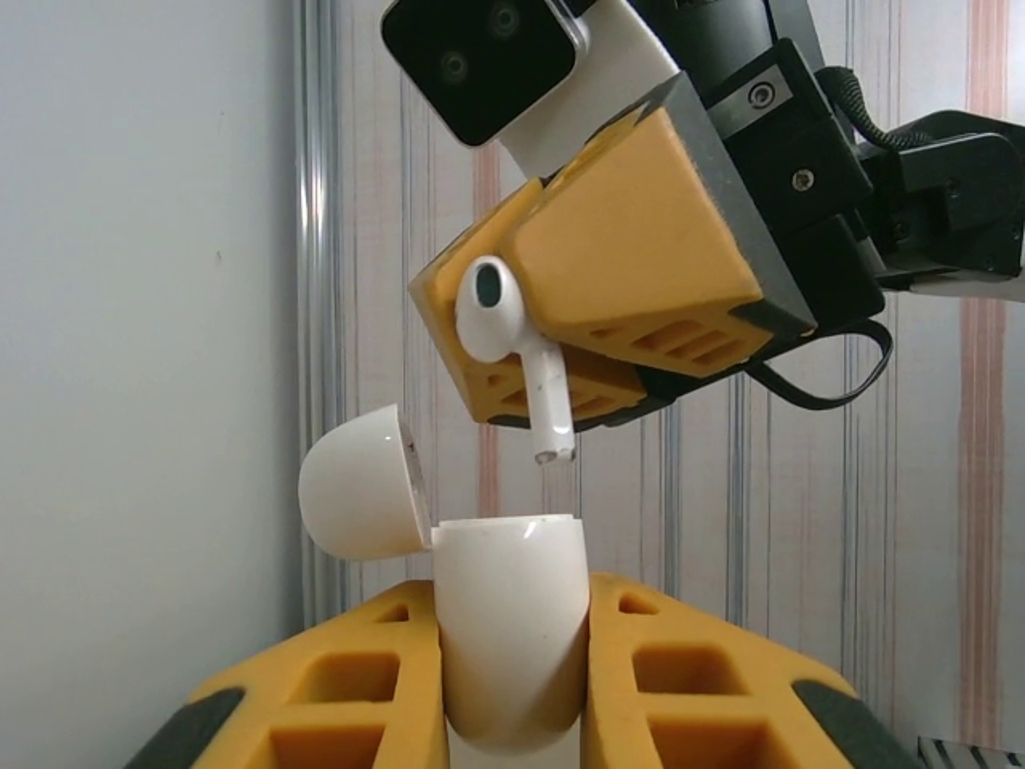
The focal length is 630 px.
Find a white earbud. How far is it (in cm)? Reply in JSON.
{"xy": [513, 345], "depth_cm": 9.4}
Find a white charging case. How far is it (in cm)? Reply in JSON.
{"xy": [505, 577], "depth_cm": 7.6}
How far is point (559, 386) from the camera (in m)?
0.093
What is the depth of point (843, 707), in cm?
6.2
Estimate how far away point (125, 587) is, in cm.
67.4
